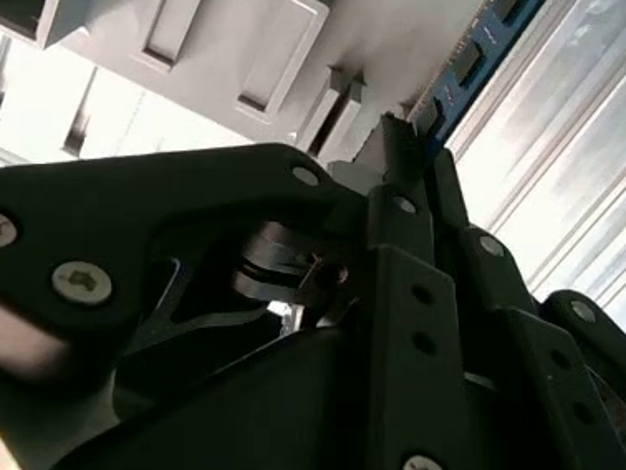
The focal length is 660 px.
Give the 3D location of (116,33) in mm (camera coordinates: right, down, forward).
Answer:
(-83, -86, 283)

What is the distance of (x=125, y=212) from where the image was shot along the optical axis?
9.0 cm

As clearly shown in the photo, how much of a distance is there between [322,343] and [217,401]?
1.9 centimetres

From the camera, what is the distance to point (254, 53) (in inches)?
11.06

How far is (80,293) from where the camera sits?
0.249 ft

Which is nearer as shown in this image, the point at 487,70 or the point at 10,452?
the point at 10,452

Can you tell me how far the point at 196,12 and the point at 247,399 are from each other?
0.231 m

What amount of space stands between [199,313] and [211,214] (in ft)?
0.060

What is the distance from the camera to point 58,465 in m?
0.064

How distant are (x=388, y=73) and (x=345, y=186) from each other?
0.528ft

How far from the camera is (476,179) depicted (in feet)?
1.024

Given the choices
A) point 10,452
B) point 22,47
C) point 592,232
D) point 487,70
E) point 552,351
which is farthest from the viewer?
point 592,232

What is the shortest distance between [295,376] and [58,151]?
0.277 m

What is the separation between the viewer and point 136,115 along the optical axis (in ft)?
1.018

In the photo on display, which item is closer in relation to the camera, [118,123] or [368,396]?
[368,396]

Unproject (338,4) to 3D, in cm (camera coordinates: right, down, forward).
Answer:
(1.1, -9.5, 26.7)

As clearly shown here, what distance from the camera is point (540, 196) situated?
12.36 inches

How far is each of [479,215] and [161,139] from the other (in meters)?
0.159

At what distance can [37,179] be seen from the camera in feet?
0.288

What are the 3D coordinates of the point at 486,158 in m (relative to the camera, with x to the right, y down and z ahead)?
(0.082, -0.037, 0.306)

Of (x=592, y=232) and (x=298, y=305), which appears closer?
(x=298, y=305)

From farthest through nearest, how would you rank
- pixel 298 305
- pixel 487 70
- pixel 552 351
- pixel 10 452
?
pixel 487 70, pixel 298 305, pixel 552 351, pixel 10 452

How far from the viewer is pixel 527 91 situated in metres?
0.286
